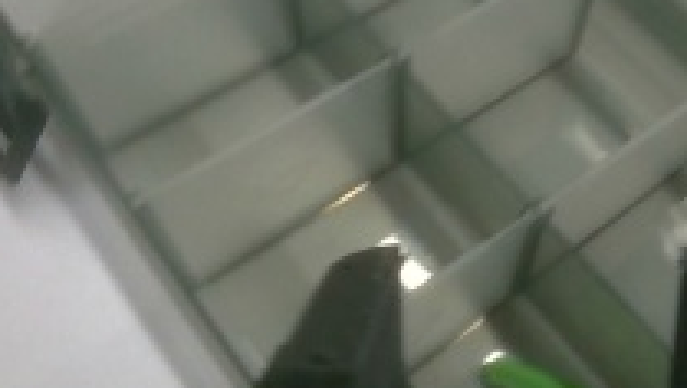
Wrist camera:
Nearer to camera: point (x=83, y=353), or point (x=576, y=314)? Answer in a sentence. Point (x=576, y=314) is closer.
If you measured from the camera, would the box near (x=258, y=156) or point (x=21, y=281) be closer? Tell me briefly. Should be the box near (x=258, y=156).
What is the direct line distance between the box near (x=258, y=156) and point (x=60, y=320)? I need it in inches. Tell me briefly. Roughly 2.6 inches in a straight line.
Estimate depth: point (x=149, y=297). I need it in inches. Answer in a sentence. It's roughly 7.1 inches from the lens.
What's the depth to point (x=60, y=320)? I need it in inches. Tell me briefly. Close to 7.1 inches.
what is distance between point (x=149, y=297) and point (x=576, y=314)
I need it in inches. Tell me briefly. Roughly 4.0 inches.
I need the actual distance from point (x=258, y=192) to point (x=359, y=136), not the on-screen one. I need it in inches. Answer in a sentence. It's about 1.1 inches.
